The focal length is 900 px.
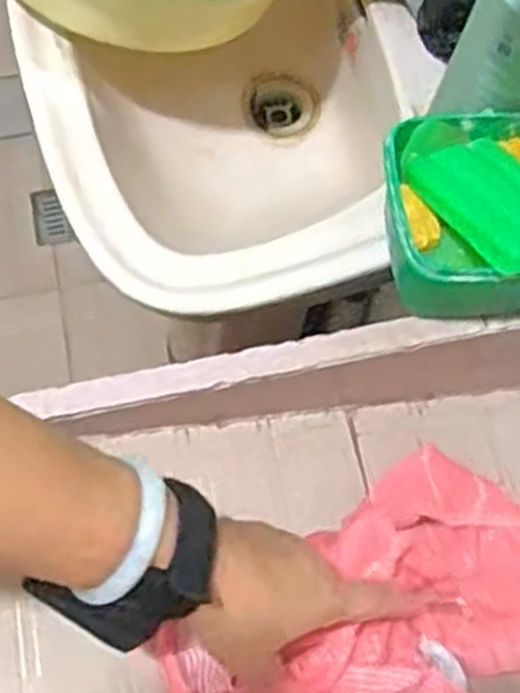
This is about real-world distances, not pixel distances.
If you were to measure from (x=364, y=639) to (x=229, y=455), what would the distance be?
14.7cm

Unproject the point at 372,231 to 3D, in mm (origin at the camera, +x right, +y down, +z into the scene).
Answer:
(78, -80, 615)

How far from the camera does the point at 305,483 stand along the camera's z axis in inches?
24.83

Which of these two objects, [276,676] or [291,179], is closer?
[276,676]

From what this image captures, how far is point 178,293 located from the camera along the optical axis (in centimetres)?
59.3

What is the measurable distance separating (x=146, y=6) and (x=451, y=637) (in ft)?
1.530

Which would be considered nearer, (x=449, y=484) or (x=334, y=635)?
(x=334, y=635)

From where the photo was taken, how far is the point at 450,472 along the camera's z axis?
0.655 metres

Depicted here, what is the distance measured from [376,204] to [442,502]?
8.36 inches

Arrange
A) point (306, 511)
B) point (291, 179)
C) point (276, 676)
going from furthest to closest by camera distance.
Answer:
point (291, 179) → point (306, 511) → point (276, 676)

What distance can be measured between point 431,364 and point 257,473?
0.141 m

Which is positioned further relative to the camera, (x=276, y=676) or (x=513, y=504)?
(x=513, y=504)

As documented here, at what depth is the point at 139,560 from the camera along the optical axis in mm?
401

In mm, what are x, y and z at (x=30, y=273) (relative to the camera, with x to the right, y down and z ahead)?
(-370, -121, 1449)

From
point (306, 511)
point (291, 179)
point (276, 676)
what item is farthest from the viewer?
point (291, 179)

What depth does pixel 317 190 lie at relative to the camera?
2.616ft

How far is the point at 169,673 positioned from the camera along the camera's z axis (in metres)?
0.532

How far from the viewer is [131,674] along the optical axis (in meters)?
0.531

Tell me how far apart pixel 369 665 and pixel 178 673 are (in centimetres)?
10.8

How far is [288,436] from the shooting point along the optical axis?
2.107ft

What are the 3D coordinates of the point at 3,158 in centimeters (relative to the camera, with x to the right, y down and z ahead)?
(-43.3, -31.7, 149.1)

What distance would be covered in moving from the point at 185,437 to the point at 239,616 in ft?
0.611

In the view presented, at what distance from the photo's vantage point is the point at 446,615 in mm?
614
